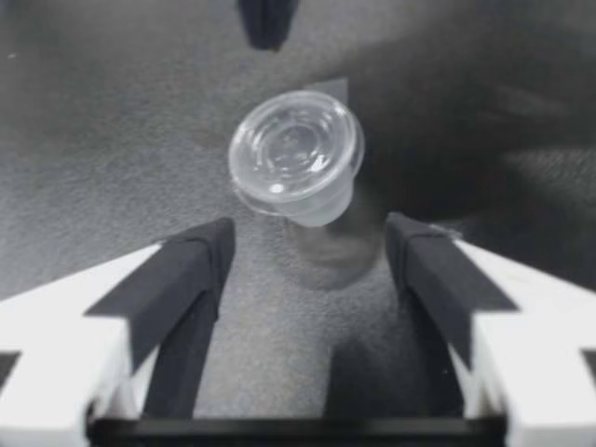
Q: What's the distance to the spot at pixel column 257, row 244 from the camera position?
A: About 8.4 inches.
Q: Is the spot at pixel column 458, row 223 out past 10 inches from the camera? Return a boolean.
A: False
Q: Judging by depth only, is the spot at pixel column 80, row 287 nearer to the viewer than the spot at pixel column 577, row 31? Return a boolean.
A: True
